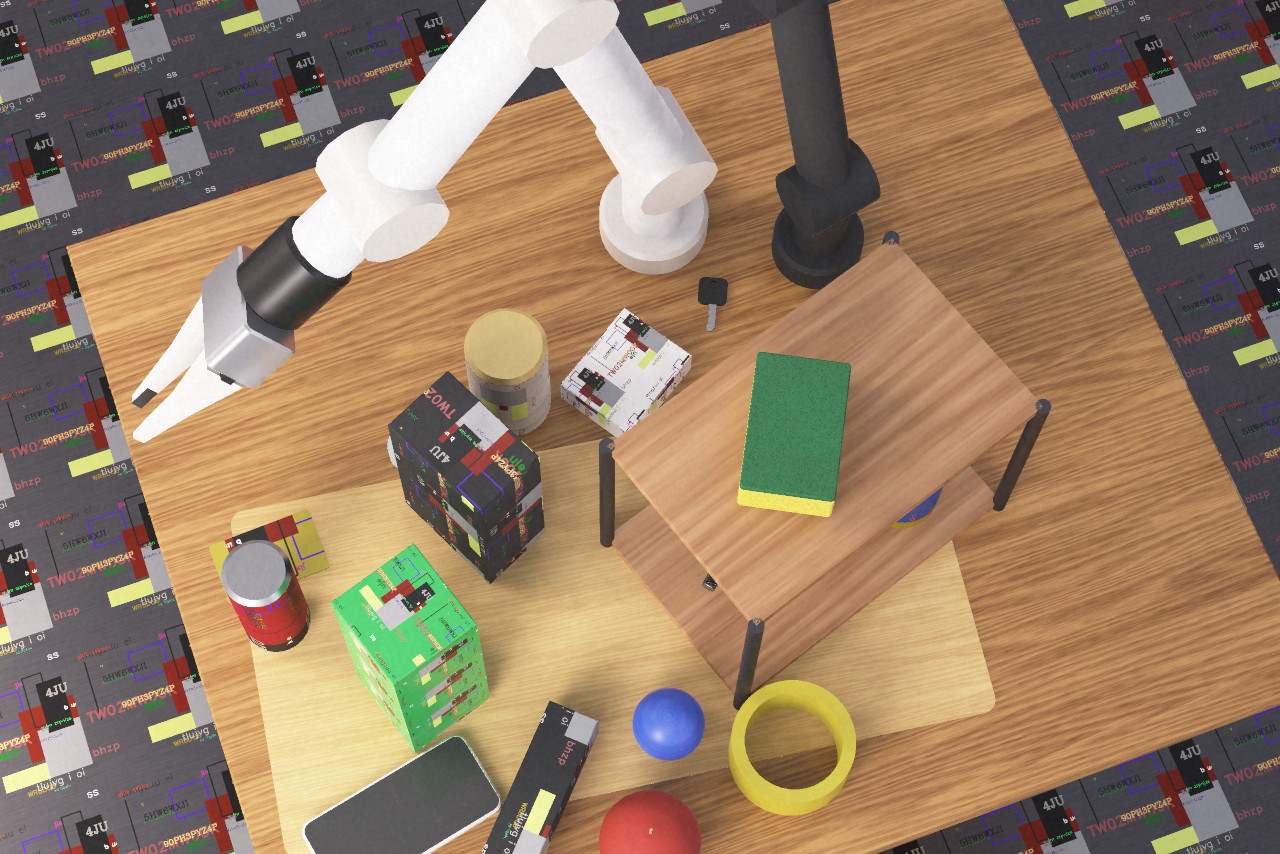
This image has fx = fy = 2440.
### Guess how far the phone at (410,806) is from the lens. Use cm.
190

### Guess how far the box at (413,647) is from the lens. Use cm.
173

### Guess how far the ball at (668,724) is from the lens. Use cm.
187

### Guess how far the sponge at (794,434) is from the lens. Use cm.
174

### Guess how far the spot at (668,206) is from the lens. Use cm.
196

### Guess how far the spot at (436,742) is from the lens. Use cm.
192

### Which one is more distant from the lens: the spot at (829,285) or the spot at (1010,818)?
spot at (1010,818)

### What's the straight distance from the ball at (668,724) over to the phone at (410,806) in cm?
21

